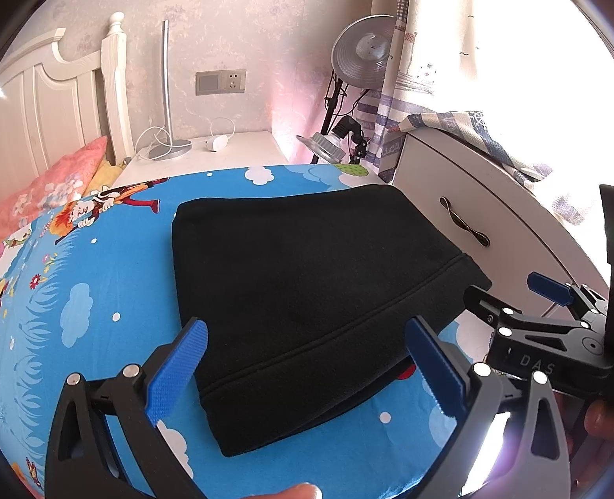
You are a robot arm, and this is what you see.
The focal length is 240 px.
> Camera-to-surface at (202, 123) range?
I'd estimate 728 mm.
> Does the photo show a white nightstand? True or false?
True
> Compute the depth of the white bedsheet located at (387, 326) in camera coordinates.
I'd need a view that shows the white bedsheet, and this one doesn't.
